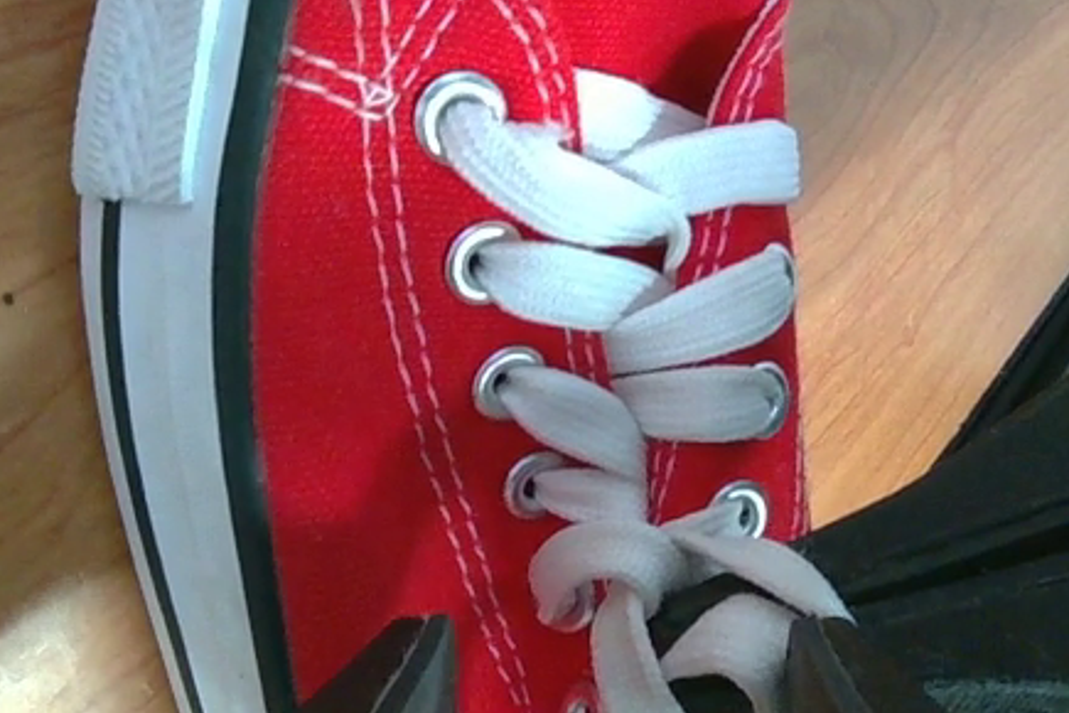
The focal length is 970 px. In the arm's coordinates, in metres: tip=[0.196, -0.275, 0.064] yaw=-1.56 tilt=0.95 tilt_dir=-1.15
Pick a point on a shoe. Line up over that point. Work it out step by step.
Shoe: pixel (438, 165)
Where the gripper would land: (448, 612)
Error right in the picture: about -0.004 m
Error up in the picture: about 0.050 m
Picture right, in the arm's axes = (cos(yaw), sin(yaw)) = (cos(-1.56), sin(-1.56)) = (0.011, -1.000)
Picture up, in the arm's axes = (-sin(yaw), cos(yaw)) = (1.000, 0.011)
Move = error right * picture right + error up * picture up = -0.004 * (0.011, -1.000) + 0.050 * (1.000, 0.011) = (0.050, 0.005) m
Goal = tip + move = (0.196, -0.275) + (0.050, 0.005) = (0.246, -0.270) m
Length of the move = sqrt(0.050^2 + 0.005^2) = 0.050 m
Lined up before moving (within 0.02 m)? 0.050 >= 0.02, so no
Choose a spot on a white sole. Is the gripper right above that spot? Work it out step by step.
White sole: pixel (160, 84)
Where the gripper would land: (448, 612)
Error right in the picture: about -0.027 m
Error up in the picture: about 0.057 m
Picture right, in the arm's axes = (cos(yaw), sin(yaw)) = (cos(-1.56), sin(-1.56)) = (0.011, -1.000)
Picture up, in the arm's axes = (-sin(yaw), cos(yaw)) = (1.000, 0.011)
Move = error right * picture right + error up * picture up = -0.027 * (0.011, -1.000) + 0.057 * (1.000, 0.011) = (0.057, 0.028) m
Goal = tip + move = (0.196, -0.275) + (0.057, 0.028) = (0.253, -0.247) m
Length of the move = sqrt(0.057^2 + 0.028^2) = 0.064 m
Lined up (within 0.02 m)? 0.064 >= 0.02, so no
